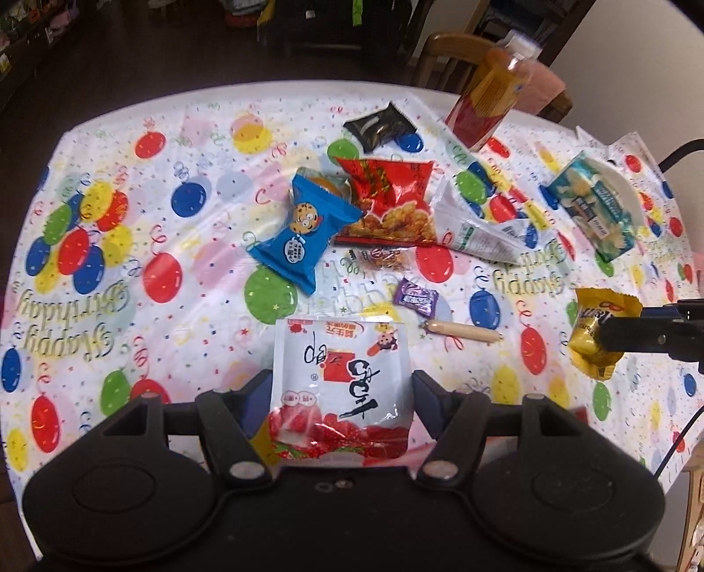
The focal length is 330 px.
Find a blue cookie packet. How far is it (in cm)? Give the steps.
Location: (319, 215)
Opposite edges: (279, 274), (330, 193)
Size in the image = sqrt((330 - 279)^2 + (274 - 193)^2) = 96 px
Real size: about 8.2 cm
Distance from the camera = focal length * real size / size in the image = 330 * 8.2 / 96 = 28.2 cm
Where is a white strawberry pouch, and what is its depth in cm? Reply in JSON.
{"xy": [341, 392], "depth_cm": 15.0}
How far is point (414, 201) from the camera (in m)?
0.283
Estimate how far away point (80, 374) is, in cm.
21.5
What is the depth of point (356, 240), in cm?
30.2
